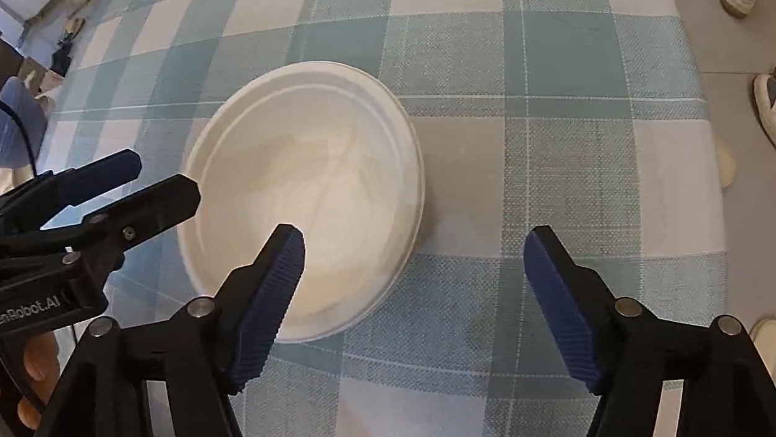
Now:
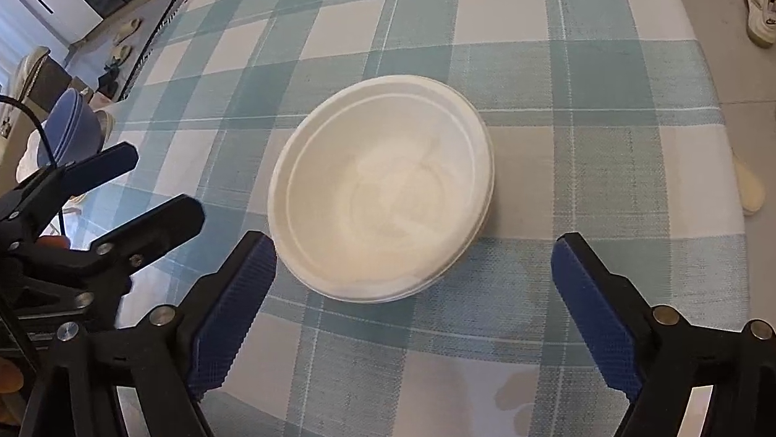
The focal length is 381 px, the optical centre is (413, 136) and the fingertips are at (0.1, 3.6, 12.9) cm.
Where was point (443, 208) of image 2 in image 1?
[368, 223]
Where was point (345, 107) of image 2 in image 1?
[260, 99]
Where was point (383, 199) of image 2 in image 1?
[300, 211]
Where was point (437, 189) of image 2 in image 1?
[361, 201]
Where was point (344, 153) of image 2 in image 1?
[257, 156]
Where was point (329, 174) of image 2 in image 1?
[243, 178]
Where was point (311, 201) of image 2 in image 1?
[223, 210]
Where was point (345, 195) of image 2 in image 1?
[259, 206]
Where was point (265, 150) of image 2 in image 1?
[185, 144]
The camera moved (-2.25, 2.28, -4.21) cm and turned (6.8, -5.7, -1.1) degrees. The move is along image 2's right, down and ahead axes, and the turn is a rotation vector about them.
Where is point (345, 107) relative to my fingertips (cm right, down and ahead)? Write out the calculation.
Match in image 1: (260, 99)
Lens distortion: too large to triangulate
Depth ≈ 26.0 cm
Right of the camera = (x - centre x) × depth / focal length = (345 - 413) × 26.0 / 381 = -4.6 cm
Down from the camera = (y - centre y) × depth / focal length = (107 - 136) × 26.0 / 381 = -2.0 cm
Offset = (right, down, depth) - fingertips = (-4.6, -2.0, 26.0) - (0.1, 3.6, 12.9) = (-4.7, -5.6, 13.1) cm
Between the fingers? no
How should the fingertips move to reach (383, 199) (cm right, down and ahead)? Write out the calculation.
Match in image 1: (300, 211)
Lens distortion: small
Corrected for the turn = (300, 211) rotated by (-6.8, 5.7, 1.1) degrees = (336, 255)
Parallax in y = 255 - 199 = 56 px
Pixels from centre = 255 - 136 = 119 px
Depth = (focal length × move down - pixels from centre × move ahead) / parallax = (381 × 2.28 - 119 × (-4.21)) / 56 = (868.68 - (-500.99)) / 56 = 1369.67 / 56 = 24.5 cm
Right of the camera = (x - centre x) × depth / focal length = (383 - 413) × 24.5 / 381 = -1.9 cm
Down from the camera = (y - centre y) × depth / focal length = (199 - 136) × 24.5 / 381 = 4.1 cm
Offset = (right, down, depth) - fingertips = (-1.9, 4.1, 24.5) - (0.1, 3.6, 12.9) = (-2.0, 0.5, 11.6) cm
Between the fingers? no
